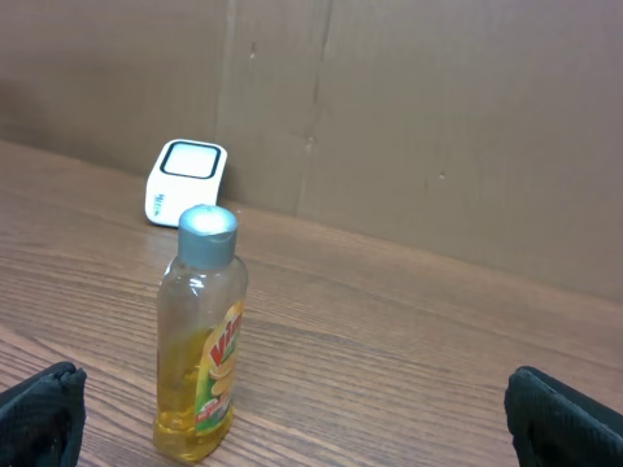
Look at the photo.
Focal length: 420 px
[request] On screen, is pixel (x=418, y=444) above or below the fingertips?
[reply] below
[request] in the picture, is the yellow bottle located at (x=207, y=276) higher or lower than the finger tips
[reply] higher
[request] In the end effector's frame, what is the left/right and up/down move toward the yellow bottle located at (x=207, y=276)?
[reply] left: 2.1 in and down: 1.7 in
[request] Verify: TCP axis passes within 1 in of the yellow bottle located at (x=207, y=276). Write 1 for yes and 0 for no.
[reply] 0
